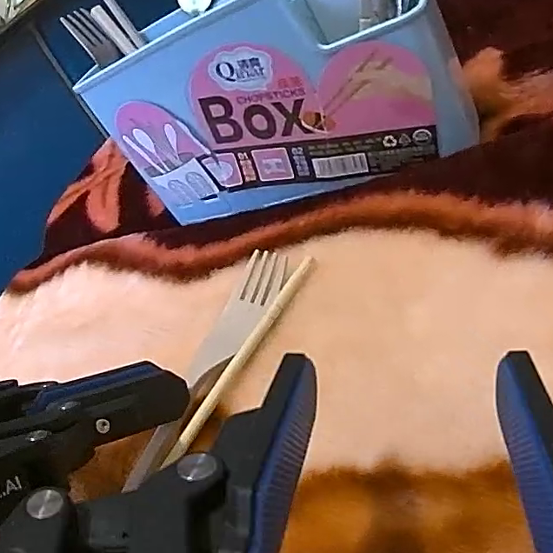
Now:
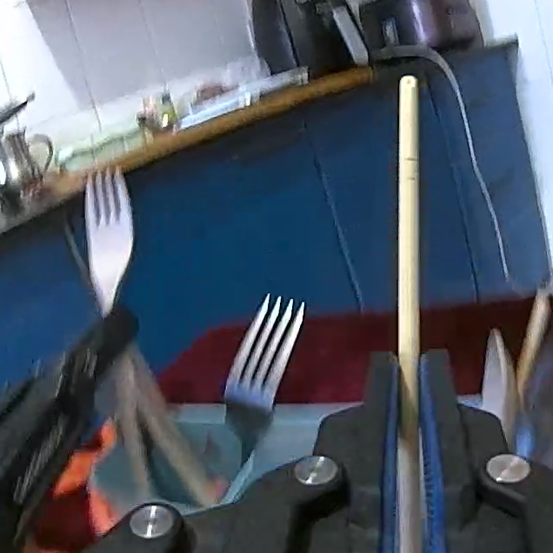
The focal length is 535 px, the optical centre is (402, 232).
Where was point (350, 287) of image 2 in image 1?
hidden
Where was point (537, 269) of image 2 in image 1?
hidden
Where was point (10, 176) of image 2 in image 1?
out of view
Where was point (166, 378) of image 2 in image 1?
hidden
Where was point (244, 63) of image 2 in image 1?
out of view
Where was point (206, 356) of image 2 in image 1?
hidden
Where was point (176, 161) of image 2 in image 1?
out of view
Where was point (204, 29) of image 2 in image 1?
out of view
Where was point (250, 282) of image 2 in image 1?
hidden
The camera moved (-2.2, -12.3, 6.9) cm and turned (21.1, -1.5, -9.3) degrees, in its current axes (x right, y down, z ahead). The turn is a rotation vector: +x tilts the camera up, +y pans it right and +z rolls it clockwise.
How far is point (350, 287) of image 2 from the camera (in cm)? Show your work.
Same point in image 1: hidden, so can't triangulate
Depth ~ 104.9 cm
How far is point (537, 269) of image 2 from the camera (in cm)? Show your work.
Same point in image 1: hidden, so can't triangulate
Depth ~ 161.7 cm
